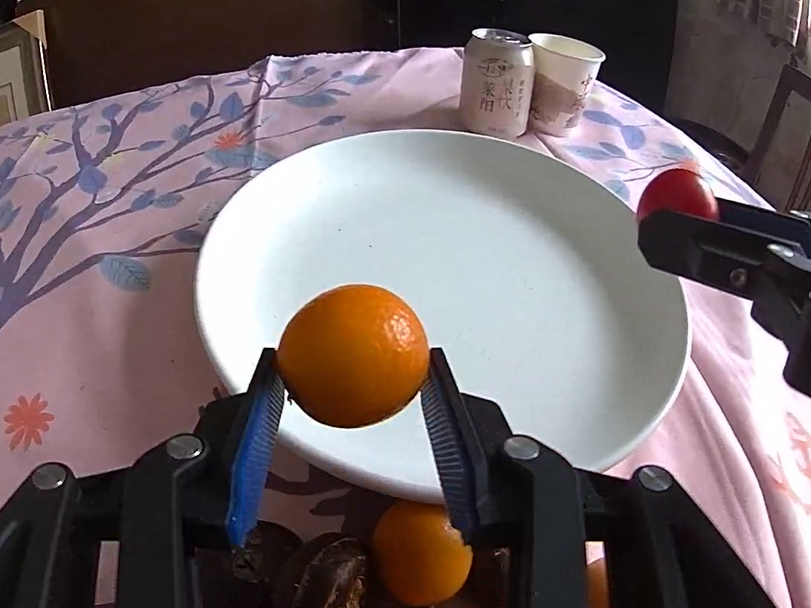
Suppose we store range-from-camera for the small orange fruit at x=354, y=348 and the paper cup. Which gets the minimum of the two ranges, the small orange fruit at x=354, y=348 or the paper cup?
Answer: the small orange fruit
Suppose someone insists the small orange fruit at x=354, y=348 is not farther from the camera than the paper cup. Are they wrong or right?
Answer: right
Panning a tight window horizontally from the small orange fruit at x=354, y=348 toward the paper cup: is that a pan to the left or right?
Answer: right
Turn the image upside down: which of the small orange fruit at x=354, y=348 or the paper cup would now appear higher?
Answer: the small orange fruit
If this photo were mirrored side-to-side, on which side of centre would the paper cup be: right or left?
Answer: left
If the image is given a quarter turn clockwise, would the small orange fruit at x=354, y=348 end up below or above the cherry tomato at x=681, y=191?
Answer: above
